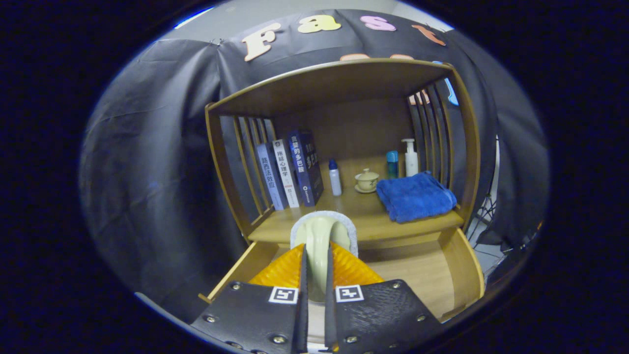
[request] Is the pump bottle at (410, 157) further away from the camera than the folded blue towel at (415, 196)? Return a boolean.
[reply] true
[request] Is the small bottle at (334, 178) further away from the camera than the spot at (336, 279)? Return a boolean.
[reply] true
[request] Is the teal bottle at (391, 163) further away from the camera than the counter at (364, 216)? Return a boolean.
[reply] true
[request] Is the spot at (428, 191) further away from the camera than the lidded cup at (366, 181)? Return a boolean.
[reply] false
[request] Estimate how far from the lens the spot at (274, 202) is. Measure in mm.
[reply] about 516 mm
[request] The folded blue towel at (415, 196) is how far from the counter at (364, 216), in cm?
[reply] about 14.1 cm
